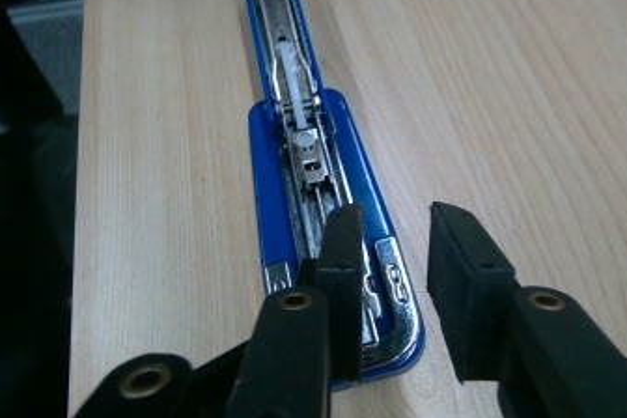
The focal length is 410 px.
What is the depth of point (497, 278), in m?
0.071
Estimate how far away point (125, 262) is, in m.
0.173
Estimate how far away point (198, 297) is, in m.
0.167
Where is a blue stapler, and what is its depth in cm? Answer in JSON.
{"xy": [312, 172], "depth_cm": 15.6}
